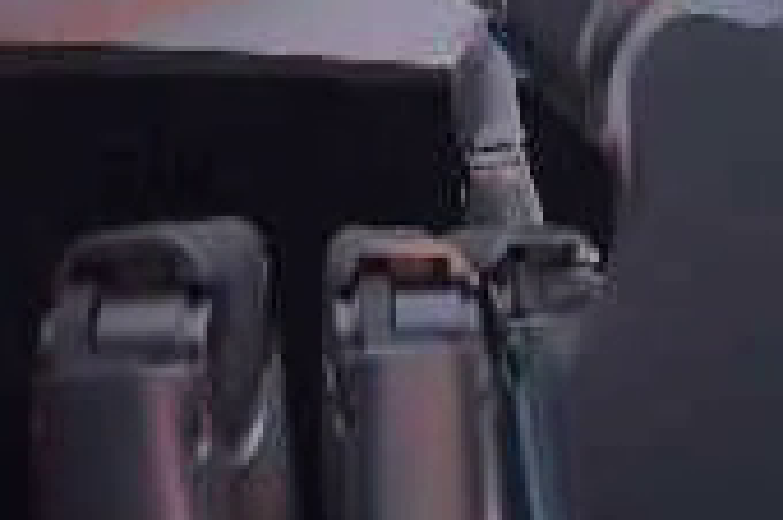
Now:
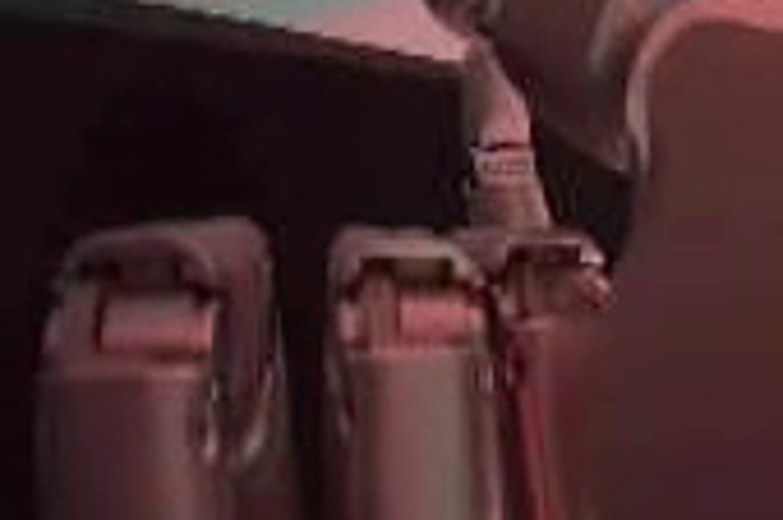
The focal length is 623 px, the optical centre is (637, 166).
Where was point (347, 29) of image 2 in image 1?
[326, 48]
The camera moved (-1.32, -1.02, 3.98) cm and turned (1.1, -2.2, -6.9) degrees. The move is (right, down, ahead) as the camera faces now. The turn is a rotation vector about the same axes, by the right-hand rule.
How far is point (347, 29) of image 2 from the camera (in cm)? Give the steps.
In image 1: (326, 48)
Lens distortion: too large to triangulate
Depth by eye ≈ 17.8 cm
